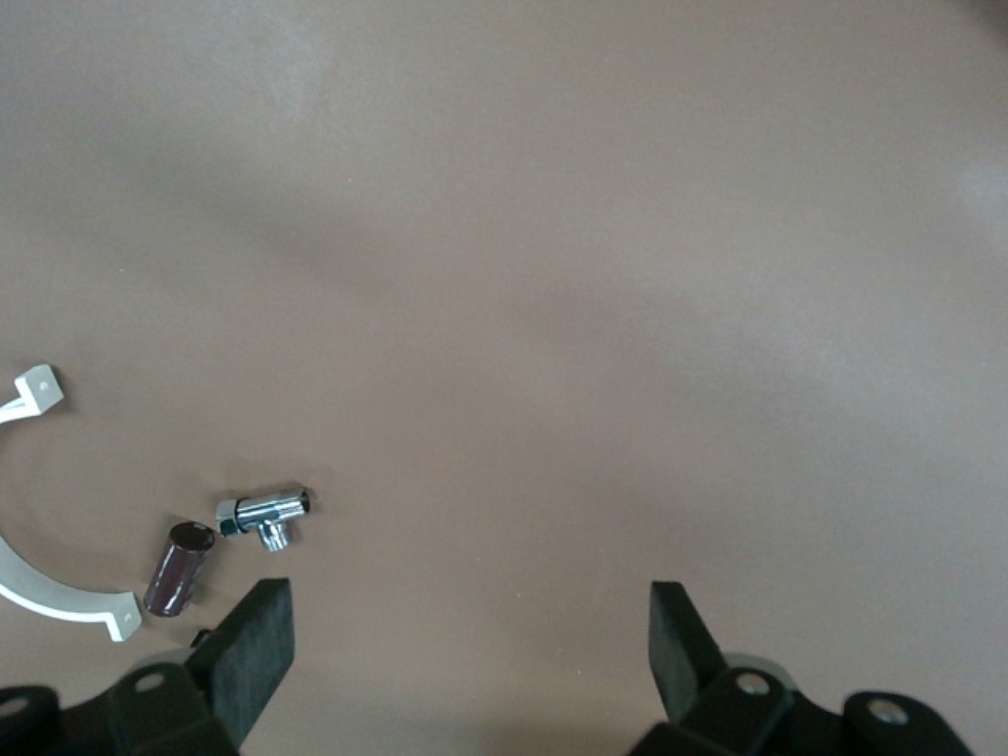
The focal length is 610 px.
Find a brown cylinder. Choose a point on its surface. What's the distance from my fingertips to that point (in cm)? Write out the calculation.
Where the fingertips would meet: pixel (470, 615), depth ≈ 16.4 cm
Brown cylinder: pixel (178, 569), depth ≈ 41.2 cm
Forward = object depth − fingertip depth = 41.2 − 16.4 = 24.8 cm
Right of the fingertips ≈ -21.4 cm
Down from the fingertips ≈ 6.3 cm
Distance = √(forward² + right² + down²) = √(24.8² + (-21.4)² + 6.3²) = 33.4 cm
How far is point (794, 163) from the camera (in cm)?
36.2
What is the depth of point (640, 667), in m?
0.470
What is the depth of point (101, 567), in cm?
43.9
